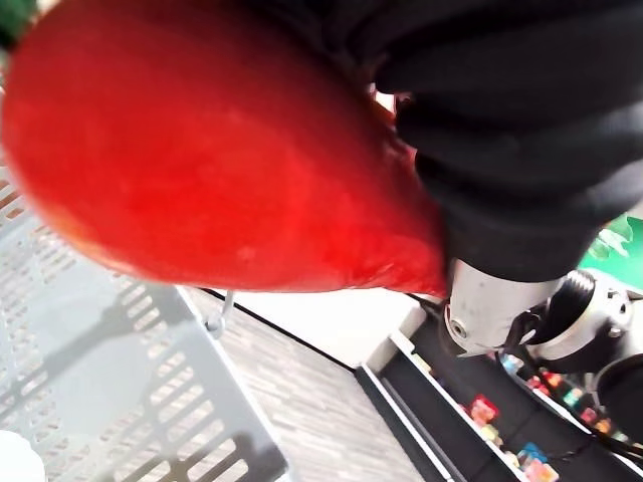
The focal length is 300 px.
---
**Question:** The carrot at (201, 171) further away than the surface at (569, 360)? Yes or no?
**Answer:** no

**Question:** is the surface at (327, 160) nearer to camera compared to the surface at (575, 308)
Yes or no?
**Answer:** yes

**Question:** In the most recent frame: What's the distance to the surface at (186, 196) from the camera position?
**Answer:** Depth: 7.9 centimeters.

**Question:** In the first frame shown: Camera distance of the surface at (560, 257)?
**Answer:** Looks like 9.9 centimeters.

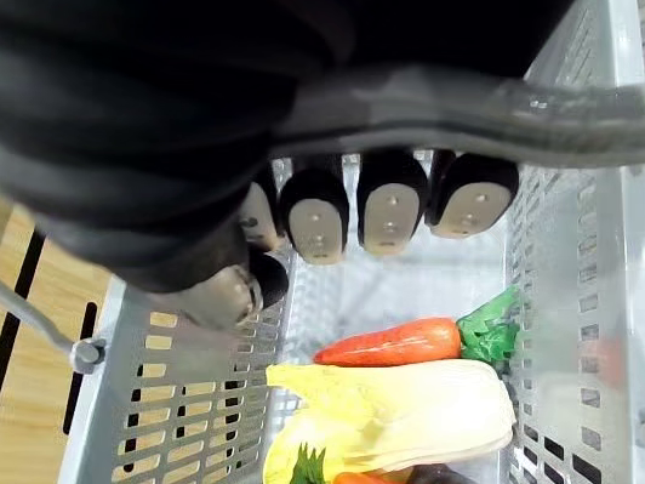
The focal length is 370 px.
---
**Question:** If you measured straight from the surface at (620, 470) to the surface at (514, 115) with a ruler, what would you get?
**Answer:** That's roughly 10.8 centimeters.

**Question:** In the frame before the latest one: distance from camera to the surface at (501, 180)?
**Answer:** 7.1 centimeters.

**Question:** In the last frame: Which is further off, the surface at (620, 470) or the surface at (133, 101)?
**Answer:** Farther: the surface at (620, 470)

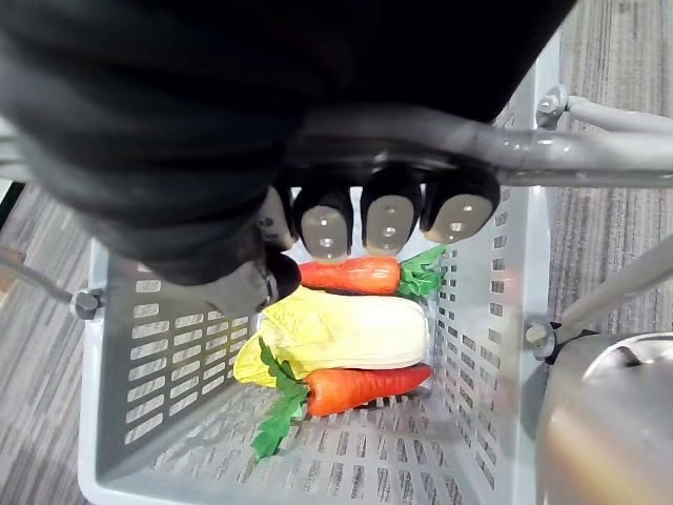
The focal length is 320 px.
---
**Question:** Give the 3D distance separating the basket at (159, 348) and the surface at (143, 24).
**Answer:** Straight line: 26.4 centimeters.

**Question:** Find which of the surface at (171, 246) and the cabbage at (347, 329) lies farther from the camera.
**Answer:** The cabbage at (347, 329) is the more distant one.

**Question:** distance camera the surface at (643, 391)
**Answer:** 10.5 centimeters, roughly.

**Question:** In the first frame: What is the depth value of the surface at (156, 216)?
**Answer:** Close to 7.9 centimeters.

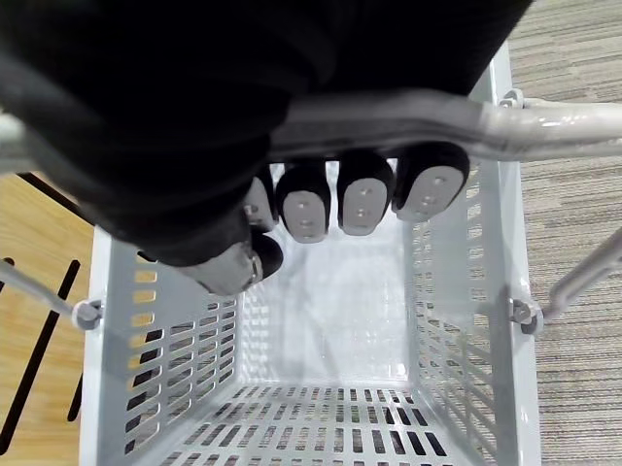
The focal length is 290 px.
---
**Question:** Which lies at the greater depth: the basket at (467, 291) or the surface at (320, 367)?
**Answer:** Looks like the surface at (320, 367).

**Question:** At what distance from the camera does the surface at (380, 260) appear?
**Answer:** That's 35.5 centimeters.

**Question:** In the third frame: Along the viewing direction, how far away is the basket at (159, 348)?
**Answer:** Approximately 25.6 centimeters.

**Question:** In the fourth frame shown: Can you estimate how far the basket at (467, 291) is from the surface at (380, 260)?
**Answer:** My estimate is 16.1 centimeters.

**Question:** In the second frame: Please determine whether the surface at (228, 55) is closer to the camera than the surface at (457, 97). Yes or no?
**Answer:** yes

